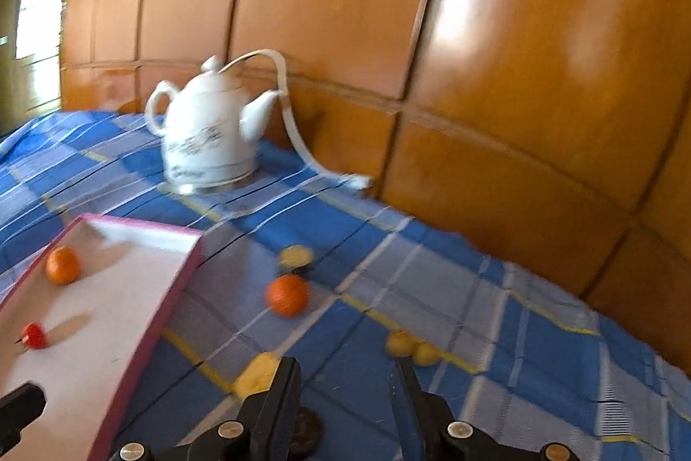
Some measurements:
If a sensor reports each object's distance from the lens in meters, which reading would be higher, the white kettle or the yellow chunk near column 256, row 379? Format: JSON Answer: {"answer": "the white kettle"}
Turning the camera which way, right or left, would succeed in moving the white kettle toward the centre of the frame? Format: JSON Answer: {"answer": "left"}
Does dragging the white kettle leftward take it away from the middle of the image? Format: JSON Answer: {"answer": "yes"}
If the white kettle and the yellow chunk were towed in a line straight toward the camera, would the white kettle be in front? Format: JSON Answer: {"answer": "no"}
